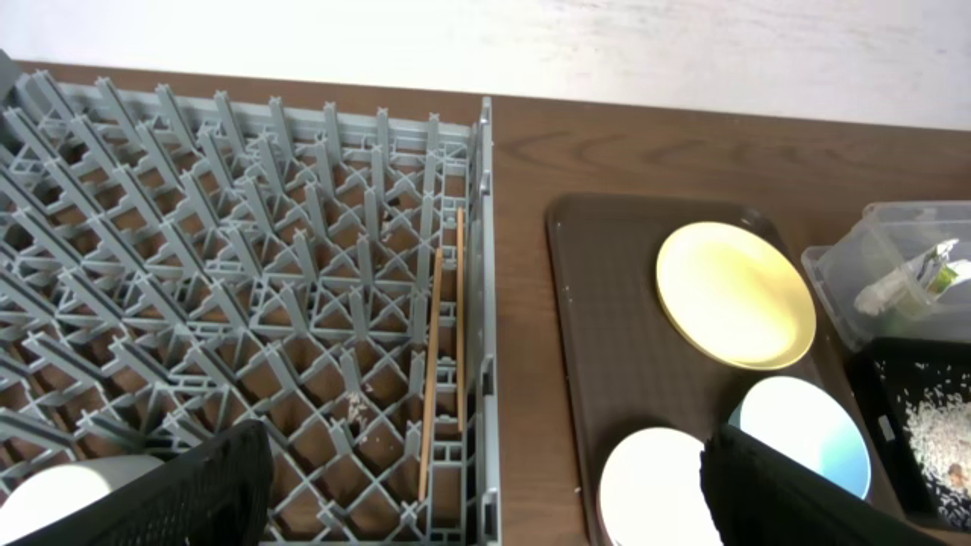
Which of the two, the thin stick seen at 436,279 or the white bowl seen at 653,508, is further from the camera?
thin stick
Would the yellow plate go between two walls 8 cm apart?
no
